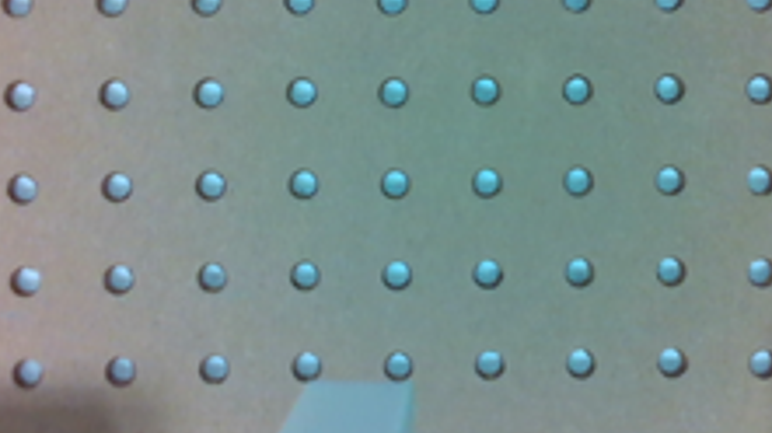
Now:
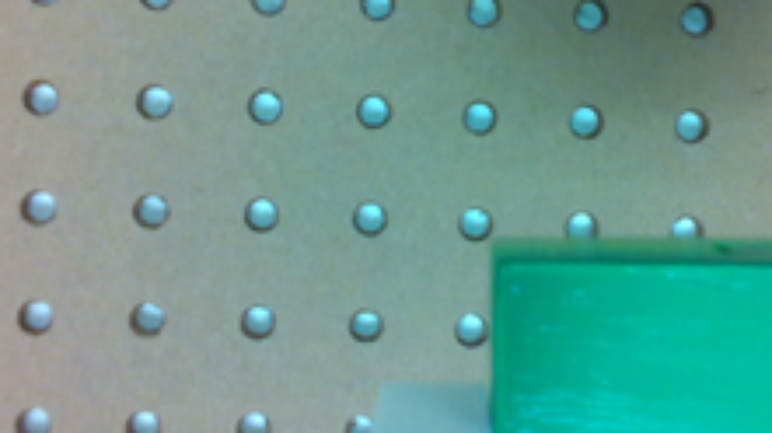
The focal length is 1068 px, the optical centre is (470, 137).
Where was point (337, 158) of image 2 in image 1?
[643, 404]
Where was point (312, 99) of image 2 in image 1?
[620, 355]
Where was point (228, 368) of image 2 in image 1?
out of view
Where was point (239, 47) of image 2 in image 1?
[557, 315]
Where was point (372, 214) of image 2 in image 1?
out of view
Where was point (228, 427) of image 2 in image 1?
out of view
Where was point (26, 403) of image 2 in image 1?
out of view
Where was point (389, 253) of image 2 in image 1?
out of view
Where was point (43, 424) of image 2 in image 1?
out of view
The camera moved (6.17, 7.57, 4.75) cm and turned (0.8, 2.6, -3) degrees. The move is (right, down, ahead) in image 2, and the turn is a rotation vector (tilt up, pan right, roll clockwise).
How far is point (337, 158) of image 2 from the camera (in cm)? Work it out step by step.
In image 1: (643, 404)
Lens distortion: small
With the camera's turn undone = (643, 404) rotated by (-0.8, -2.6, 3) degrees = (580, 426)
Parallax in y = 426 - 158 = 268 px
Pixels from centre = 426 - 137 = 289 px
Depth = (focal length * move down - pixels from centre * move ahead) / parallax = (1068 * 7.57 - 289 * 4.75) / 268 = (8084.76 - 1372.75) / 268 = 6712.01 / 268 = 25.0 cm
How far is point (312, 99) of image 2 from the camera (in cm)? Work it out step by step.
In image 1: (620, 355)
Lens distortion: small
With the camera's turn undone = (620, 355) rotated by (-0.8, -2.6, 3) degrees = (559, 376)
Parallax in y = 376 - 99 = 277 px
Pixels from centre = 376 - 137 = 239 px
Depth = (focal length * move down - pixels from centre * move ahead) / parallax = (1068 * 7.57 - 239 * 4.75) / 277 = (8084.76 - 1135.25) / 277 = 6949.51 / 277 = 25.1 cm
